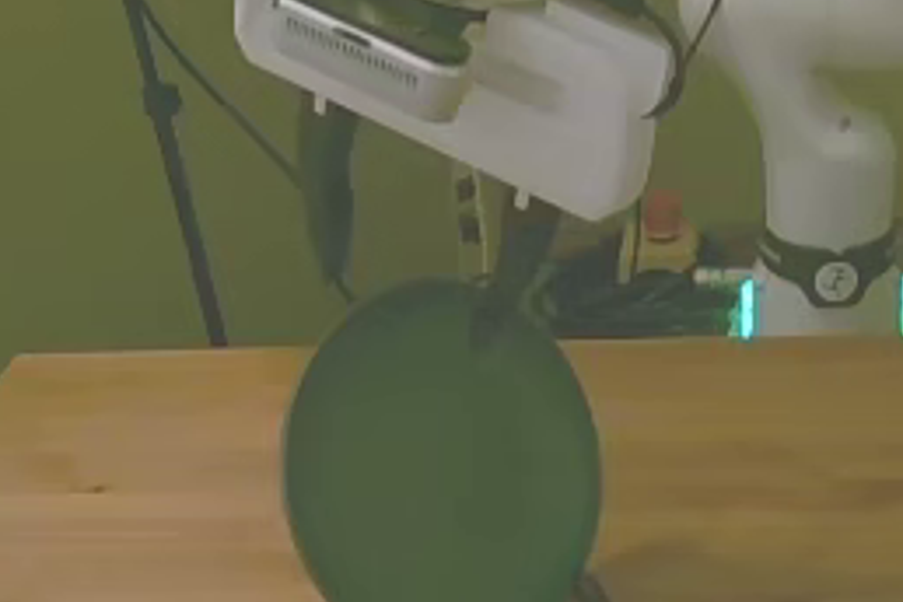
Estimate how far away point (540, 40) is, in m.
0.54
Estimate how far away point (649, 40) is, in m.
0.54
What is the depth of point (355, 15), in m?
0.58
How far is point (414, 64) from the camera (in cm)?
57.6
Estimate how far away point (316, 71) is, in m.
0.60
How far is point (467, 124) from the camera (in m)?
0.58
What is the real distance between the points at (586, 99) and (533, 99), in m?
0.03
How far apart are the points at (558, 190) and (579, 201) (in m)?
0.01
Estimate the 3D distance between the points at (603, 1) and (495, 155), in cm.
8.2
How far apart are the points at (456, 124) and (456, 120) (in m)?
0.002
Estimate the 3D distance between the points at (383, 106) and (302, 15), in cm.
5.2
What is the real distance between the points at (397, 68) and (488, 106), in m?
0.05
